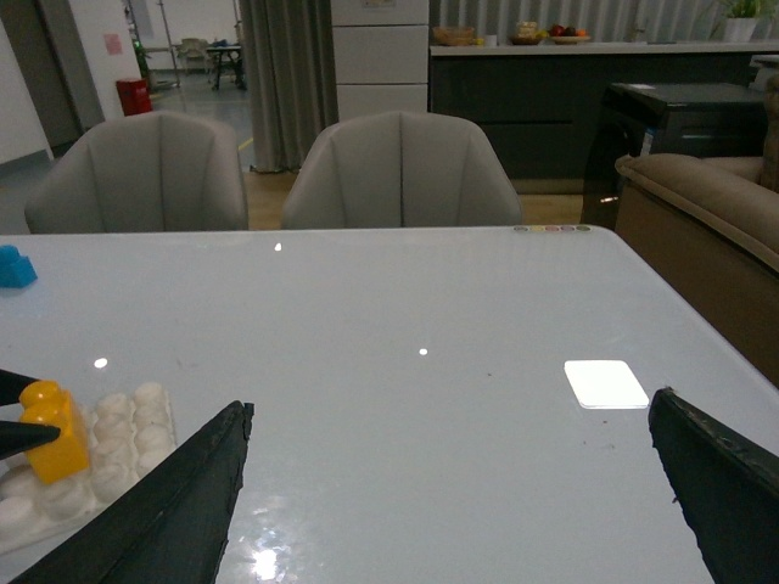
The TCP must translate sideways to align with the block located at (59, 458), by two hundred fifty-eight millimetres left.
Counting only the direction the gripper points, the block located at (59, 458) is ahead of the jaw tips by one hundred seventy-six millimetres.
The up/down offset of the block located at (59, 458) from the tool axis, in the gripper frame, is two hundred sixteen millimetres down.
